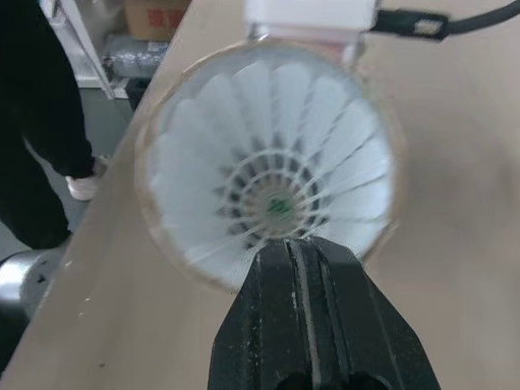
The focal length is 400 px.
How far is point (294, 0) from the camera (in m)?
0.137
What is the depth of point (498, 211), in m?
0.252
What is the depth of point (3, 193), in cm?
87.6
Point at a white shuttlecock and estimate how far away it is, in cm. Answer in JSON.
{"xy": [270, 147], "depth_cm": 13.7}
